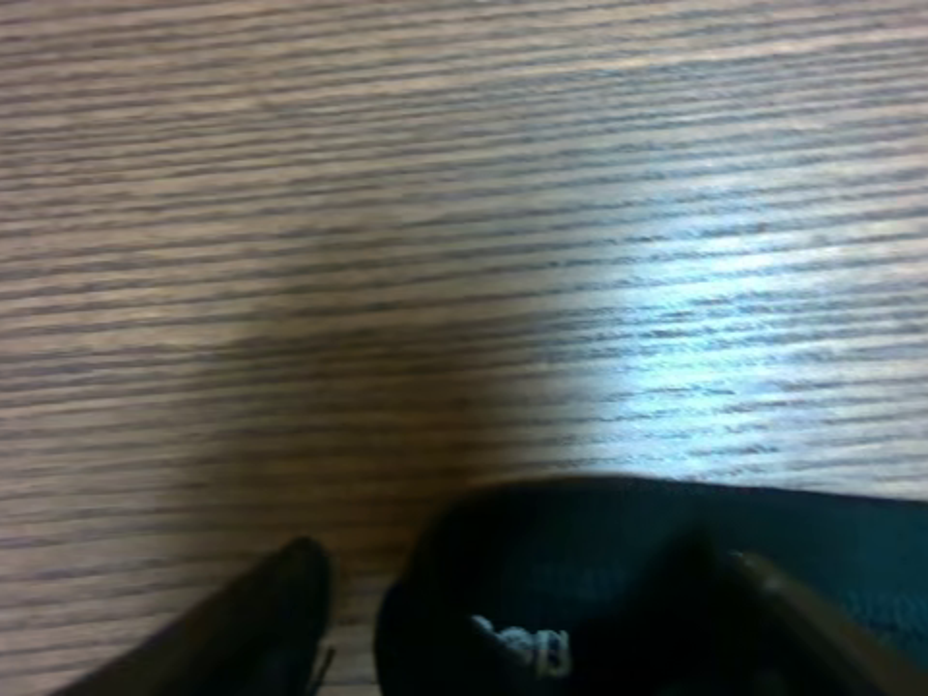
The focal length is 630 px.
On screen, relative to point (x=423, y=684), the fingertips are higher.
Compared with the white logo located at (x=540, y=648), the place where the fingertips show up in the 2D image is higher.
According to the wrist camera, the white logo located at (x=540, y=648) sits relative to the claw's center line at 18 mm down.
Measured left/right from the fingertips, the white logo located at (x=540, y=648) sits 3 mm right.
